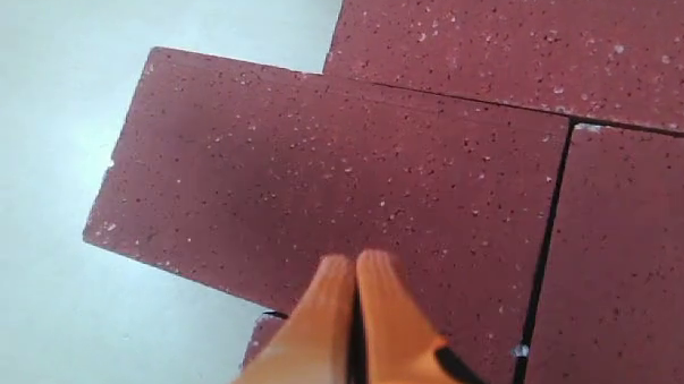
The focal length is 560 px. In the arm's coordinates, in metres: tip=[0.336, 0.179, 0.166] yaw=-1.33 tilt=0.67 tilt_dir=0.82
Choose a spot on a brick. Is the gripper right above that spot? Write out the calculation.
Brick: pixel (626, 357)
Going straight down, the gripper lands at: (476, 278)
Error right in the image ≈ 0.057 m
Error up in the image ≈ -0.027 m
Image right, in the arm's axes = (cos(yaw), sin(yaw)) = (cos(-1.33), sin(-1.33)) = (0.238, -0.971)
Image up, in the arm's axes = (-sin(yaw), cos(yaw)) = (0.971, 0.238)
Move = error right × image right + error up × image up = 0.057 × (0.238, -0.971) + (-0.027) × (0.971, 0.238) = (-0.013, -0.062) m
New position = tip + move = (0.336, 0.179) + (-0.013, -0.062) = (0.323, 0.117) m
Distance to move = √((-0.013)² + (-0.062)²) = 0.063 m
Lined up (within 0.02 m)? 0.063 ≥ 0.02, so no
